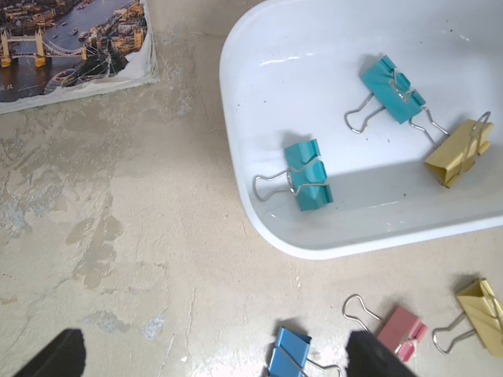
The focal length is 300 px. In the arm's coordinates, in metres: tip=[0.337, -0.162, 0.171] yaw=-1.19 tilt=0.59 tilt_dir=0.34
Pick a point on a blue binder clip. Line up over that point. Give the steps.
Blue binder clip: at (290, 353)
Going straight down, the gripper lands at: (212, 264)
Error right in the picture ≈ 0.060 m
Error up in the picture ≈ -0.061 m
Picture right, in the arm's axes = (cos(yaw), sin(yaw)) = (cos(-1.19), sin(-1.19)) = (0.372, -0.928)
Picture up, in the arm's axes = (-sin(yaw), cos(yaw)) = (0.928, 0.372)
Move = error right × picture right + error up × picture up = 0.060 × (0.372, -0.928) + (-0.061) × (0.928, 0.372) = (-0.034, -0.078) m
Goal = tip + move = (0.337, -0.162) + (-0.034, -0.078) = (0.303, -0.240) m
Distance to move = √((-0.034)² + (-0.078)²) = 0.085 m
Already lined up (within 0.02 m)? 0.085 ≥ 0.02, so no
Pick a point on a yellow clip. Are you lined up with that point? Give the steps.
Yellow clip: at (451, 160)
Going straight down, the gripper lands at: (212, 264)
Error right in the picture ≈ 0.186 m
Error up in the picture ≈ 0.076 m
Picture right, in the arm's axes = (cos(yaw), sin(yaw)) = (cos(-1.19), sin(-1.19)) = (0.372, -0.928)
Picture up, in the arm's axes = (-sin(yaw), cos(yaw)) = (0.928, 0.372)
Move = error right × picture right + error up × picture up = 0.186 × (0.372, -0.928) + 0.076 × (0.928, 0.372) = (0.140, -0.144) m
Goal = tip + move = (0.337, -0.162) + (0.140, -0.144) = (0.477, -0.306) m
Distance to move = √(0.140² + (-0.144)²) = 0.201 m
Lined up (within 0.02 m)? 0.201 ≥ 0.02, so no
